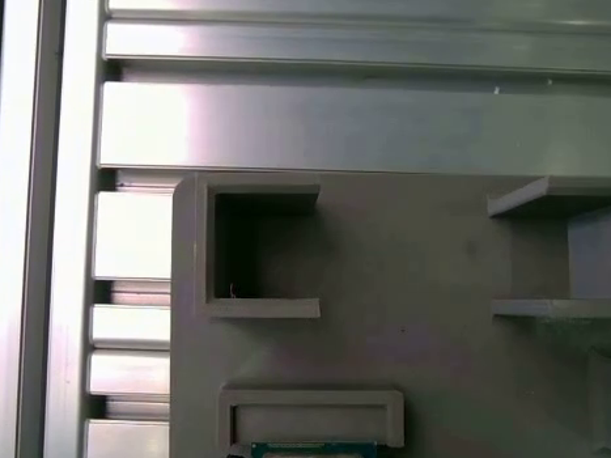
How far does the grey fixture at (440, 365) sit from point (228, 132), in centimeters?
about 10.9 centimeters
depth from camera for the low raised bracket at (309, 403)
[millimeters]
about 159 millimeters
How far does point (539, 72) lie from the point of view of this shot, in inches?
about 7.7 inches
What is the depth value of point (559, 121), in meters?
about 0.192 meters
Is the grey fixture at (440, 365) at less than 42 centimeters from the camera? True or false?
true
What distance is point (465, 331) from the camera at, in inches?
about 6.9 inches
